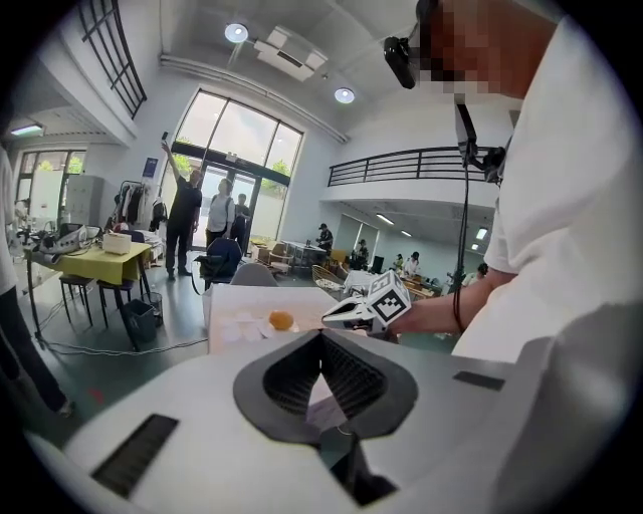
If you stretched a string from the food at (280, 320) straight to pixel (245, 150), how long would it be?
Answer:
4.78 m.
